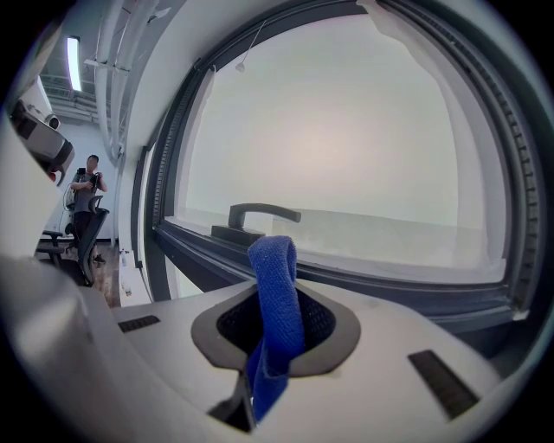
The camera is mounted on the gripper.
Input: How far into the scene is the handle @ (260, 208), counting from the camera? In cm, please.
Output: 18.3
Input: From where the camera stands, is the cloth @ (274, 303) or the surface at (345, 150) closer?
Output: cloth @ (274, 303)
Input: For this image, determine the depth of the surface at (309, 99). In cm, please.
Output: 17.4
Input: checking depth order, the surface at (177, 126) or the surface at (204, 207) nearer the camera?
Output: surface at (204, 207)
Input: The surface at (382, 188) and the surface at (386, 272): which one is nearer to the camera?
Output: surface at (386, 272)
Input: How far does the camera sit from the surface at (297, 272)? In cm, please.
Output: 12.5
